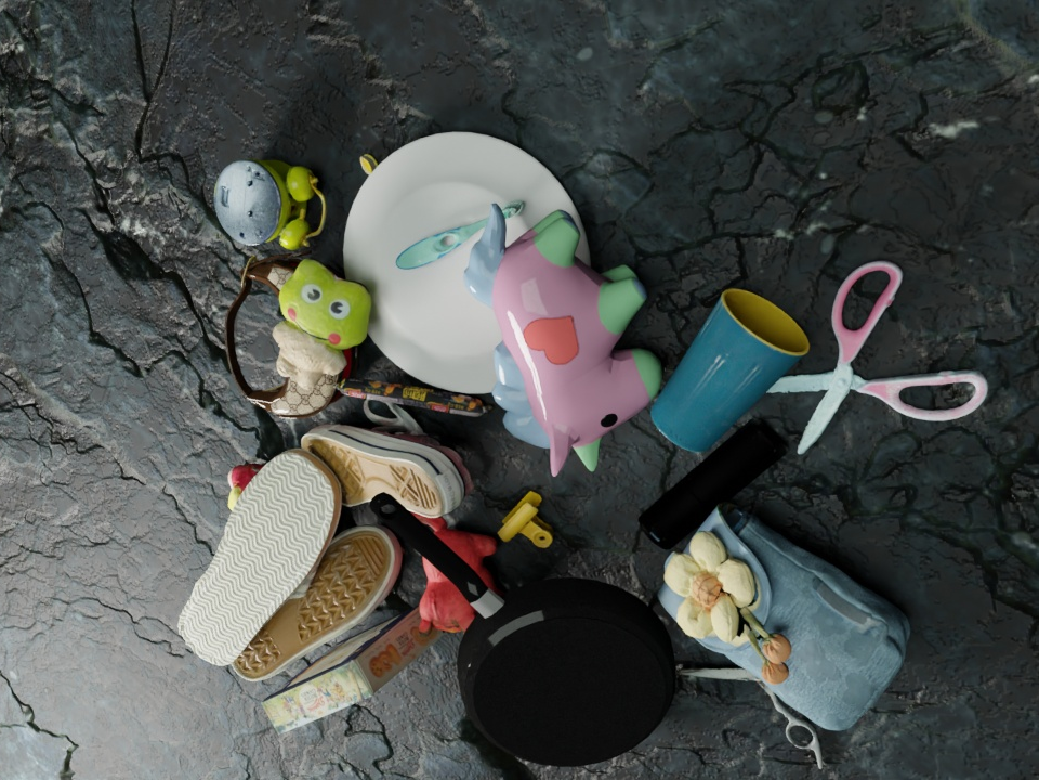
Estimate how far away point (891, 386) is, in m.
0.767
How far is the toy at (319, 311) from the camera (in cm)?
93.1
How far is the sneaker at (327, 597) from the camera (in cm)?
108.1
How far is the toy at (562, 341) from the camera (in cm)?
83.8
